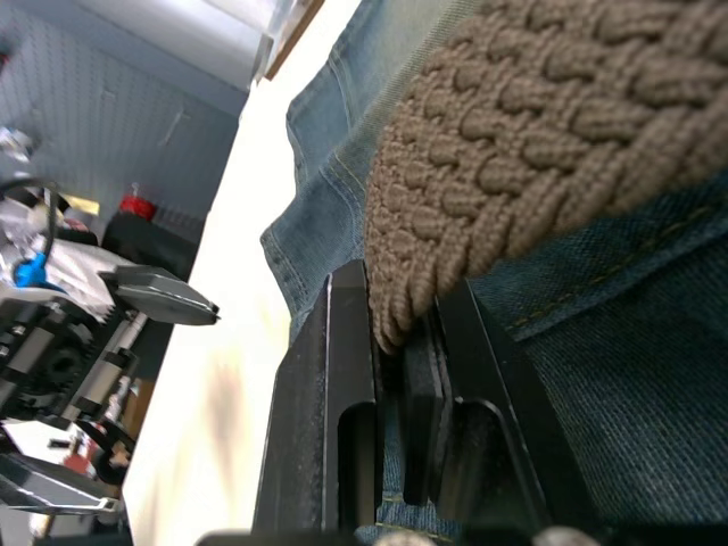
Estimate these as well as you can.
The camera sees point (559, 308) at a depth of 0.091 m.
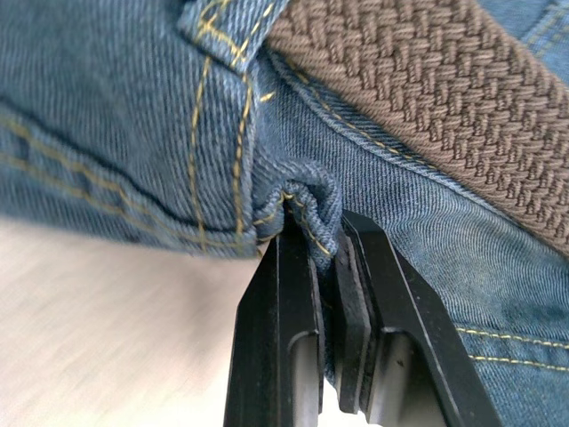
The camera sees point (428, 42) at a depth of 0.079 m.
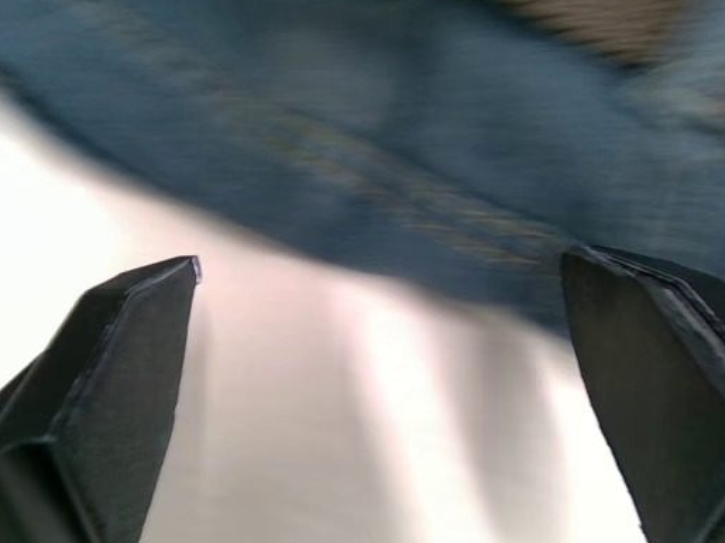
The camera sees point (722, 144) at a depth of 0.102 m.
